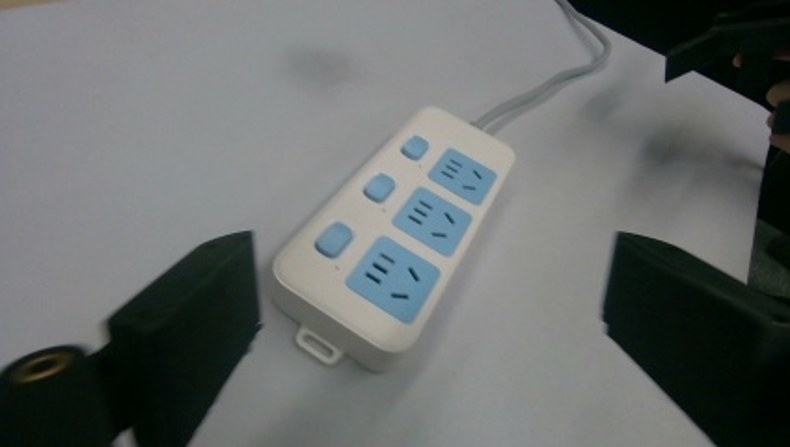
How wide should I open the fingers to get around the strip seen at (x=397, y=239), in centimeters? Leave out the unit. 7.2
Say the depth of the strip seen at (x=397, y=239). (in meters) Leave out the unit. 0.199
